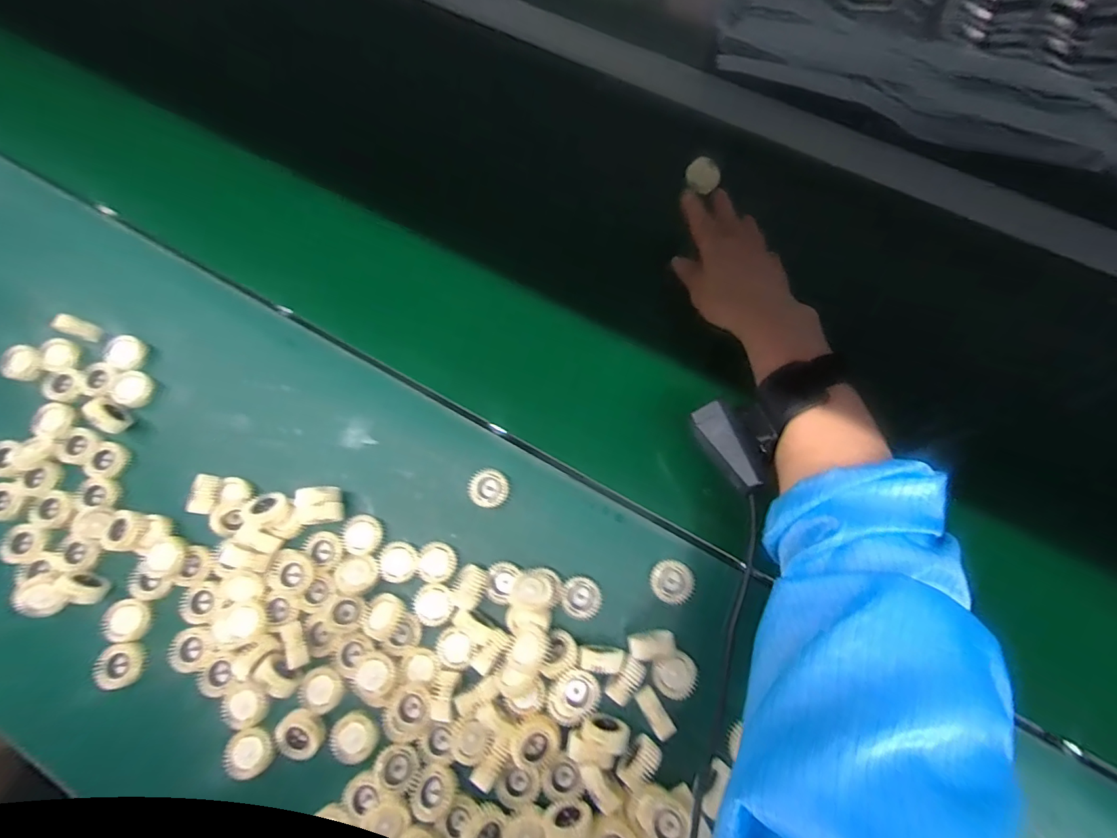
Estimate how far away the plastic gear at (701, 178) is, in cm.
46.2
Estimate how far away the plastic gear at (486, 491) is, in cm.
39.1
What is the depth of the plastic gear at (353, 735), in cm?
34.9
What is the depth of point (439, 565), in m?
0.374
